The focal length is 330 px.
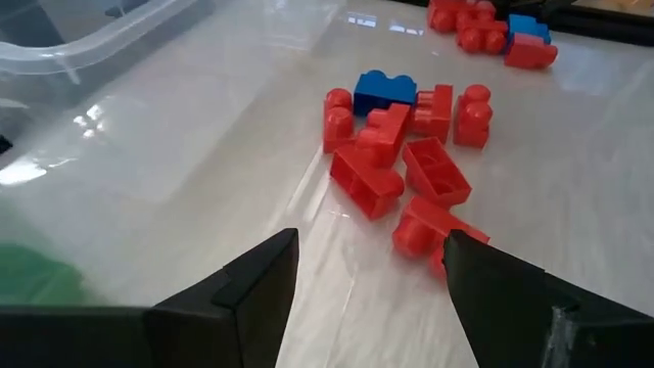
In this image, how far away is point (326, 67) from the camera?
43.8cm

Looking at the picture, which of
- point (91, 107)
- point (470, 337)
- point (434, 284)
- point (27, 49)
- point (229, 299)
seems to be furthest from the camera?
point (91, 107)

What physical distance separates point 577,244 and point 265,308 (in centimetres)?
29.9

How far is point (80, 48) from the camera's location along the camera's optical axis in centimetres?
17.0

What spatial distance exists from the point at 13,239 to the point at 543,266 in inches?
16.71

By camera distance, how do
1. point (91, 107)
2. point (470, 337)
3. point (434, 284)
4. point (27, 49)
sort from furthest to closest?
point (91, 107) → point (434, 284) → point (27, 49) → point (470, 337)

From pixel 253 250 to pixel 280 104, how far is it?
321 millimetres

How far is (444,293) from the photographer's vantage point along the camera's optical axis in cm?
24.4

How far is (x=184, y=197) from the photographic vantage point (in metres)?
0.295

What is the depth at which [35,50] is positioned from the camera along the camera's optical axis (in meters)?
0.165

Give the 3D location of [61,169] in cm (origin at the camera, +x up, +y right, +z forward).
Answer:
(1.8, -25.6, 31.3)

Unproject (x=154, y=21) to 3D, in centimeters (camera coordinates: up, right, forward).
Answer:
(10.3, -10.9, 20.4)

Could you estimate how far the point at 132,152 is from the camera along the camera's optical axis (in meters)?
0.329

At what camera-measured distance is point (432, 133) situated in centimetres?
33.6

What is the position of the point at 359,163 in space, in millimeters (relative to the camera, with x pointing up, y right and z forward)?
(21, 25, 280)

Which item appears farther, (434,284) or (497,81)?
(497,81)

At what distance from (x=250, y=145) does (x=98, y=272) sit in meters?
0.170

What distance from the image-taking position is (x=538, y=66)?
448 mm

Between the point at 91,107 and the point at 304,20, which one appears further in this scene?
the point at 304,20

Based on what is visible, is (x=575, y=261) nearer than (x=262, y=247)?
No

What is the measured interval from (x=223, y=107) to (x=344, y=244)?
22.1cm

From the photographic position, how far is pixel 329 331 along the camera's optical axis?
22.5 cm

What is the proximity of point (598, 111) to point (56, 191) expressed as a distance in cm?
58.4
